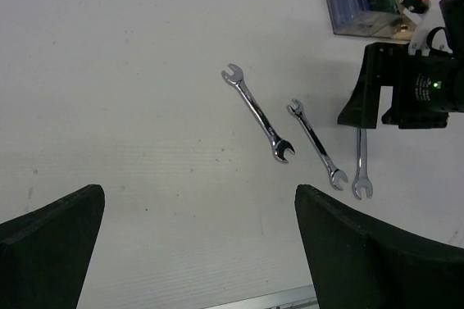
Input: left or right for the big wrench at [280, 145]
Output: Right
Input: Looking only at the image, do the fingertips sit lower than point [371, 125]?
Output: Yes
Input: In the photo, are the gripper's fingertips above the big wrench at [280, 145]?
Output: No
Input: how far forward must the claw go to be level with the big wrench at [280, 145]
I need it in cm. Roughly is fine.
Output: 20 cm
